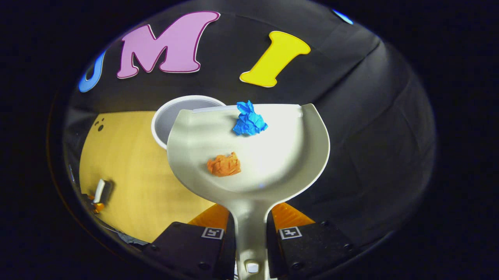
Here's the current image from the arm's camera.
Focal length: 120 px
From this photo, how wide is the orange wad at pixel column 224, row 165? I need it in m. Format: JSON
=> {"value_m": 0.045}
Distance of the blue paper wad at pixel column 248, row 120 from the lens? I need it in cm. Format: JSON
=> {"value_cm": 16.8}
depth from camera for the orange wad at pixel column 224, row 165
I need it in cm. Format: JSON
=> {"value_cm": 15.6}
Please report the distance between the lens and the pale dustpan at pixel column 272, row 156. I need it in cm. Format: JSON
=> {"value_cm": 17.1}
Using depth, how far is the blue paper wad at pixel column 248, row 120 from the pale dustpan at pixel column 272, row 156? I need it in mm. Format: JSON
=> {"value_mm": 65}
